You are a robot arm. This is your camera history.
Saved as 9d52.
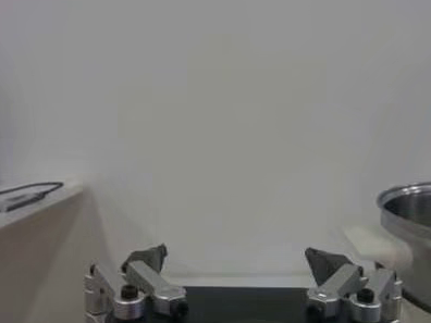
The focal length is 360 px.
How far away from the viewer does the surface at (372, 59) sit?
About 64.1 cm.
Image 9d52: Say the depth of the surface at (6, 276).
About 78.9 cm.
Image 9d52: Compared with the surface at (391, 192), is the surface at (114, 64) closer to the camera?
No.
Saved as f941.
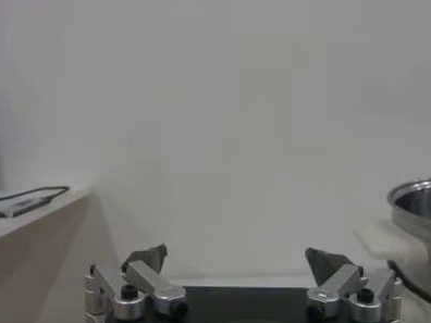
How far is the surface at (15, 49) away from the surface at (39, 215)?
About 37.8 cm.
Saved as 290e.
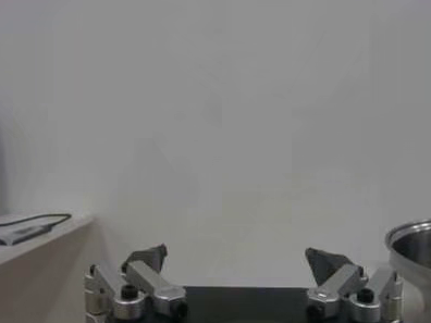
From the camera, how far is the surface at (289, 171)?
About 67.2 cm.
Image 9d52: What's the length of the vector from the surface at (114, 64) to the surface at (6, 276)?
About 52.2 cm.
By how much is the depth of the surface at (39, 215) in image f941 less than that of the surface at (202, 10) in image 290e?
14.0 cm.
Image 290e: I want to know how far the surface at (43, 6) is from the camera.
About 73.3 cm.
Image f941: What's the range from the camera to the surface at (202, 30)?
About 66.5 cm.
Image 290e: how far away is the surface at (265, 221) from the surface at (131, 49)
About 42.4 cm.
